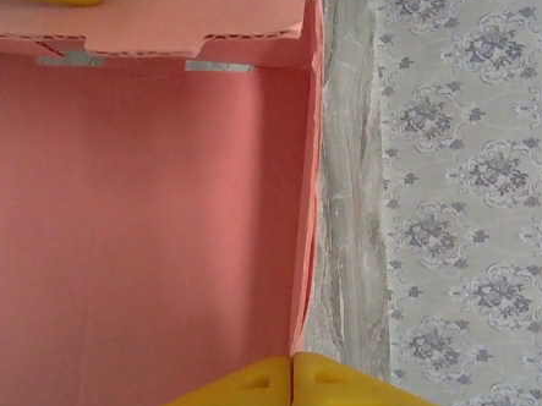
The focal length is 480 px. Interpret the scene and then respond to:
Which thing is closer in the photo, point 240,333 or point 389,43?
point 240,333

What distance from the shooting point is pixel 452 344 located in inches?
18.54

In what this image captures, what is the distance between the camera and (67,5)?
0.277 ft

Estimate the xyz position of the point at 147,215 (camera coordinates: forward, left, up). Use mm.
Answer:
(128, 33, -3)

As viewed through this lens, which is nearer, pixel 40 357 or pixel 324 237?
pixel 40 357

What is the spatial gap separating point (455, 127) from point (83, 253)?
0.407m

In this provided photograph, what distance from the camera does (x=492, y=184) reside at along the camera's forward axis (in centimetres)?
44.1

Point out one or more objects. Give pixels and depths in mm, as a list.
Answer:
- pink interior floor [113,272]: 127 mm

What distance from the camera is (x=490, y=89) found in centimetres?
43.6

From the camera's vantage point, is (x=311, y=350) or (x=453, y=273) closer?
(x=311, y=350)

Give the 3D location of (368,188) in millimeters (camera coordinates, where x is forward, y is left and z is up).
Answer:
(419, -86, 12)

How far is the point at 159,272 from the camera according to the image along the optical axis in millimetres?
127

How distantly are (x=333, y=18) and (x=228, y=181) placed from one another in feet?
0.910

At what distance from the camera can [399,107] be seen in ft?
1.574

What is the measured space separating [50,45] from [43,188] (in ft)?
0.169

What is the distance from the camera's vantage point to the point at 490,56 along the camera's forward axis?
1.423 feet

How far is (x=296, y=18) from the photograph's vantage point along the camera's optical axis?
8.3 centimetres

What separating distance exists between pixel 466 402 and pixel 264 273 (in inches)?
17.06
